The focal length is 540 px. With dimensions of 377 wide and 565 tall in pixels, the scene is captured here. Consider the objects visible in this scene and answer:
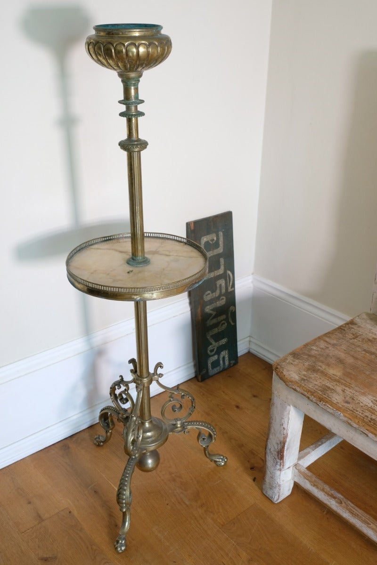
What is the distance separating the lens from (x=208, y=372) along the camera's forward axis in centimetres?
230

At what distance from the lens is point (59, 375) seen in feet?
6.22

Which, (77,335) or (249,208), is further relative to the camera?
(249,208)

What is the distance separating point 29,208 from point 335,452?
1343 mm

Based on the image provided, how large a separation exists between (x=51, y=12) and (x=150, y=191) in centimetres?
64

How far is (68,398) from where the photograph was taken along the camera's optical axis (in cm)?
196

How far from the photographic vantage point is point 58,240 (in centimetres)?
174

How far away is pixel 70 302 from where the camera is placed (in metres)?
1.85

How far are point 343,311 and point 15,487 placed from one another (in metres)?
1.32

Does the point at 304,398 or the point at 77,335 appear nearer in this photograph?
the point at 304,398

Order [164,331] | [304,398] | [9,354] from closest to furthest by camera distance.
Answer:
[304,398], [9,354], [164,331]

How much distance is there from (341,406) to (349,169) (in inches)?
35.1

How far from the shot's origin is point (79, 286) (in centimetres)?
138

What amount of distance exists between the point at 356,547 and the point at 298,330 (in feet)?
2.88

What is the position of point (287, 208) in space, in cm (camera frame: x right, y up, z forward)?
(40, 30, 216)

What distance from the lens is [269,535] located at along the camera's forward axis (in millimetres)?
1628

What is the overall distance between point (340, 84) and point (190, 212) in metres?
0.69

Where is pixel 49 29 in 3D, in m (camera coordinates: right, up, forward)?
(-0.39, 0.71, 1.52)

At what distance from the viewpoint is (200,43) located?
1850mm

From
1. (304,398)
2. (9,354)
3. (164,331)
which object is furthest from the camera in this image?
(164,331)

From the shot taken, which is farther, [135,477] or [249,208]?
[249,208]

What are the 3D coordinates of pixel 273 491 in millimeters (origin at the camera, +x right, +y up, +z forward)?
(269, -660, 1711)

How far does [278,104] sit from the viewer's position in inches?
81.9
